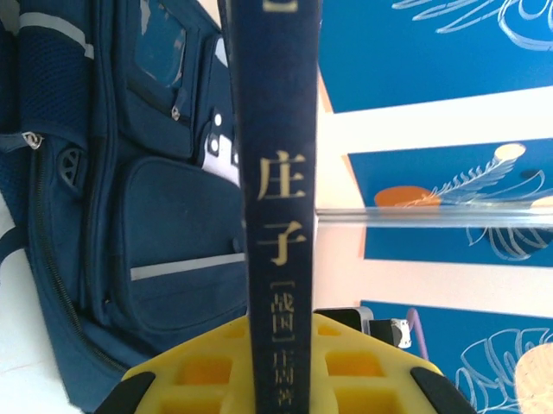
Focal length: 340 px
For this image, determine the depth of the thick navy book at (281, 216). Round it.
5 cm.
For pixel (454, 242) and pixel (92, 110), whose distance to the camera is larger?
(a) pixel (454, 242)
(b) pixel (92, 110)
a
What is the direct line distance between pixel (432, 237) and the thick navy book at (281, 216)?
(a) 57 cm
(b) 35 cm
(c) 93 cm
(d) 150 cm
c
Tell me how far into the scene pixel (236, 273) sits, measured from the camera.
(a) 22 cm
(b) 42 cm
b
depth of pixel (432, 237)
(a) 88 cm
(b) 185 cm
a
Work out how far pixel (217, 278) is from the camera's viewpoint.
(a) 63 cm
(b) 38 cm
b
